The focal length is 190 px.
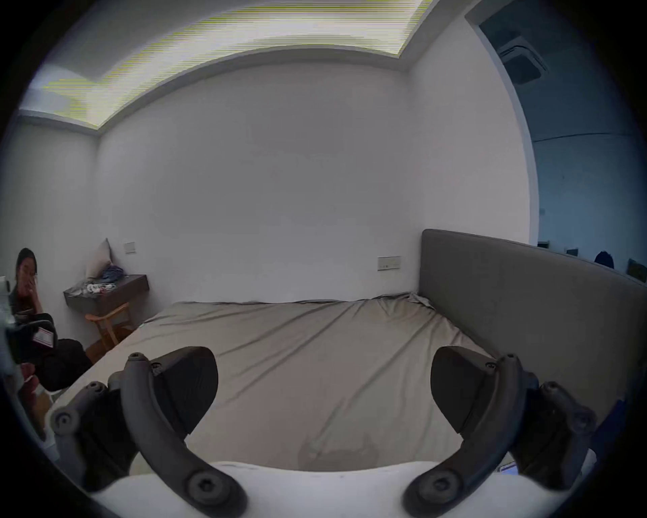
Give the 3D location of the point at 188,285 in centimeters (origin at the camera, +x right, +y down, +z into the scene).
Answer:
(-105.7, 20.3, 125.9)

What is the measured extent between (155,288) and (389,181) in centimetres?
207.5

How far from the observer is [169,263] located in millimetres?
1210

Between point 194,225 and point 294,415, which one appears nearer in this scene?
point 294,415

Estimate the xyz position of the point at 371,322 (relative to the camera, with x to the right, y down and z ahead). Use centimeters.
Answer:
(27.5, 35.5, 103.0)

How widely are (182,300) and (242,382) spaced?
1.11 meters

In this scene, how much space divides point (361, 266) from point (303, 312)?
503mm

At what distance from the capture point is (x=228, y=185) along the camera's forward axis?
1.14 meters

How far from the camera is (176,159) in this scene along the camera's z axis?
1045mm

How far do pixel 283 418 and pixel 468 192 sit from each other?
4.283 feet

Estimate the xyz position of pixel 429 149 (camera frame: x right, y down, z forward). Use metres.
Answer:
(0.752, -0.778, 1.081)

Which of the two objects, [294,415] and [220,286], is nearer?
[294,415]

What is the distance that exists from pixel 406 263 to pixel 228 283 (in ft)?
4.29

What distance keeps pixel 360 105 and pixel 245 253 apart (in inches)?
52.89

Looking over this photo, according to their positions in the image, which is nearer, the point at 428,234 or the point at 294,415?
the point at 294,415

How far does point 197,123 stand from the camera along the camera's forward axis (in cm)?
100.2

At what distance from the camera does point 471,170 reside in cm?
74.7

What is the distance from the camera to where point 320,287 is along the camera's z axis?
1327mm

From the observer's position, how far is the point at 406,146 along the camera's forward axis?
3.781 feet

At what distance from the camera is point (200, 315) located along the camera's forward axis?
3.604 feet

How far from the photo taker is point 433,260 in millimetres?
1126
